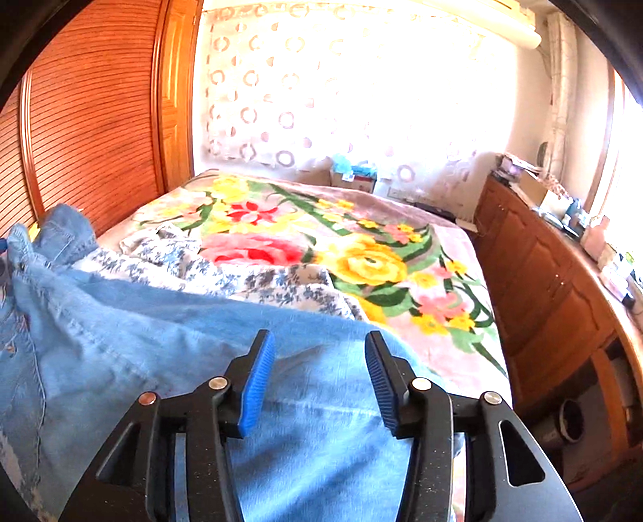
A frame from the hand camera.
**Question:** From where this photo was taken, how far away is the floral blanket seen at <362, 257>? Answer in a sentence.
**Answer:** In camera coordinates, the floral blanket seen at <362, 257> has a depth of 2.6 ft.

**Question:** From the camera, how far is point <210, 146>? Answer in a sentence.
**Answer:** Along the camera's viewing axis, point <210, 146> is 5.7 ft out.

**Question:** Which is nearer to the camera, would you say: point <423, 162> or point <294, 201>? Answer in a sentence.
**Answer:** In the depth comparison of point <423, 162> and point <294, 201>, the closer one is point <294, 201>.

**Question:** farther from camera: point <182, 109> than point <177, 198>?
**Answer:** Yes.

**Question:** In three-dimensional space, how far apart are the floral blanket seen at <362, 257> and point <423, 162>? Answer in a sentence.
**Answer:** Between the floral blanket seen at <362, 257> and point <423, 162>, the distance is 4.0 ft.

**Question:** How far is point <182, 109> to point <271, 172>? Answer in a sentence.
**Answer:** Measured in 3D, the distance from point <182, 109> to point <271, 172> is 3.0 ft.

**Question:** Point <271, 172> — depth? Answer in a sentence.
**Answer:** Point <271, 172> is at a depth of 5.9 ft.

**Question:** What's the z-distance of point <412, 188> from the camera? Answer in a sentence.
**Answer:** The z-distance from the camera to point <412, 188> is 5.4 ft.

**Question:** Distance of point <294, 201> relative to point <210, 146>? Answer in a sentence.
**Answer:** Point <210, 146> and point <294, 201> sit about 4.2 ft from each other.

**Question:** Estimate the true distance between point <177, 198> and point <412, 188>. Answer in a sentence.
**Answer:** The 3D distance between point <177, 198> and point <412, 188> comes to 4.9 ft.

